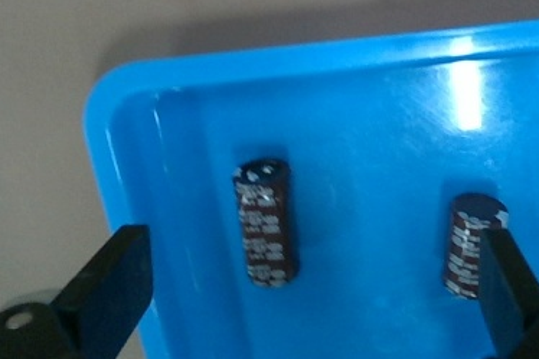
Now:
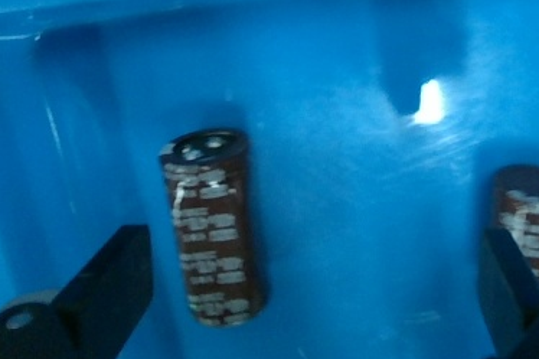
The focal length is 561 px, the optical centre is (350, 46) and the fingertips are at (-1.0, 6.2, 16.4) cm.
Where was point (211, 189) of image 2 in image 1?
[264, 200]
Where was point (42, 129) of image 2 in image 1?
[158, 154]
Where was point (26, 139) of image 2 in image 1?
[149, 160]
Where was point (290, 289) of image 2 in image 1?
[313, 266]
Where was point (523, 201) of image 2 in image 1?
[467, 219]
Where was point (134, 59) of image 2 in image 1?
[217, 112]
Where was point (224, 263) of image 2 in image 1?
[270, 246]
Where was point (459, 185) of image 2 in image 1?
[430, 204]
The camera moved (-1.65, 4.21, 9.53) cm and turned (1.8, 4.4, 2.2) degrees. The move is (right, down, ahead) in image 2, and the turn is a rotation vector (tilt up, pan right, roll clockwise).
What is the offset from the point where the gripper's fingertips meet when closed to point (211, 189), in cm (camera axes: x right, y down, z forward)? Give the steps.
In image 1: (264, 200)
Lens distortion: small
Corrected for the turn = (264, 200) rotated by (-1.8, -4.4, -2.2) degrees = (225, 226)
Disparity in y = 226 − 189 = 37 px
Pixels from centre = 226 − 46 = 180 px
Depth = (focal length × move down − pixels from centre × move ahead) ÷ disparity = (561 × 4.21 − 180 × 9.53) ÷ 37 = (2361.81 − 1715.4) ÷ 37 = 646.41 ÷ 37 = 17.5 cm
Right of the camera = (x − centre x) × depth ÷ focal length = (211 − 350) × 17.5 ÷ 561 = -4.3 cm
Down from the camera = (y − centre y) × depth ÷ focal length = (189 − 46) × 17.5 ÷ 561 = 4.5 cm
Offset = (right, down, depth) − fingertips = (-4.3, 4.5, 17.5) − (-1.0, 6.2, 16.4) = (-3.3, -1.7, 1.1) cm
Is that point where the fingertips would close? maybe
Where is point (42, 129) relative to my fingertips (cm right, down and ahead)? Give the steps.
In image 1: (158, 154)
Lens distortion: small
Corrected for the turn = (158, 154) rotated by (-1.8, -4.4, -2.2) degrees = (112, 184)
Disparity in x = 112 − 42 = 70 px
Pixels from centre = 112 − 350 = -238 px
Depth = (focal length × move right − pixels from centre × move ahead) ÷ disparity = (561 × (-1.65) − (-238) × 9.53) ÷ 70 = (-925.65 − (-2268.14)) ÷ 70 = 1342.49 ÷ 70 = 19.2 cm
Right of the camera = (x − centre x) × depth ÷ focal length = (42 − 350) × 19.2 ÷ 561 = -10.5 cm
Down from the camera = (y − centre y) × depth ÷ focal length = (129 − 46) × 19.2 ÷ 561 = 2.8 cm
Offset = (right, down, depth) − fingertips = (-10.5, 2.8, 19.2) − (-1.0, 6.2, 16.4) = (-9.5, -3.4, 2.8) cm
Is that point where the fingertips would close? no
